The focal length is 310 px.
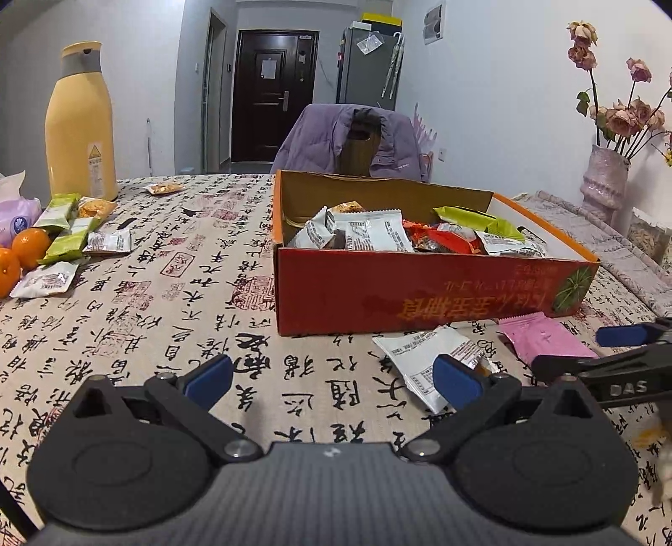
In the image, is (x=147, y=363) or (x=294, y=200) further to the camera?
(x=294, y=200)

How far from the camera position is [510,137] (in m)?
1.131

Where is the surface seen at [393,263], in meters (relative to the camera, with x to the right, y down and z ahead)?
(0.038, -0.011, 0.198)

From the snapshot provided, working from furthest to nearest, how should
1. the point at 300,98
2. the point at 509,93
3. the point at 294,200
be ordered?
the point at 300,98
the point at 509,93
the point at 294,200

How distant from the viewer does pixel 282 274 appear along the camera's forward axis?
0.629 feet

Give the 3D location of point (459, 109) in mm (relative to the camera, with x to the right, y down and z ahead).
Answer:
(738, -998, 1540)

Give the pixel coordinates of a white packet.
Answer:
(429, 361)

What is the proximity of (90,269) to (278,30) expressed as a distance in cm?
472.3

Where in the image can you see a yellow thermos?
[82, 122]

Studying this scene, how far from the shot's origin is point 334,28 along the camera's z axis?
3412 mm

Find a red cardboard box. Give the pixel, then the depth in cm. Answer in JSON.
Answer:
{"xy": [420, 290], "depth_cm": 21.4}

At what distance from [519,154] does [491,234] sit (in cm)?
111.5

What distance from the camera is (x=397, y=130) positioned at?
43.88 inches

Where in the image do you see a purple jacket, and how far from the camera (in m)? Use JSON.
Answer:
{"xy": [321, 139], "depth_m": 1.103}

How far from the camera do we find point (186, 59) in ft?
6.693

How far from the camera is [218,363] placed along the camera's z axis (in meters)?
0.122

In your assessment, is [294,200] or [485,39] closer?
[294,200]

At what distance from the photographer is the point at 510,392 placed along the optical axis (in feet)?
0.257

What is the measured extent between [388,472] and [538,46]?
58.59 inches

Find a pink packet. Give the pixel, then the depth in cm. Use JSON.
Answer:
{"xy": [546, 336], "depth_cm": 21.2}

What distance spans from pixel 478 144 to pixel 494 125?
168mm

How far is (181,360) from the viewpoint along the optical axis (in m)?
0.186
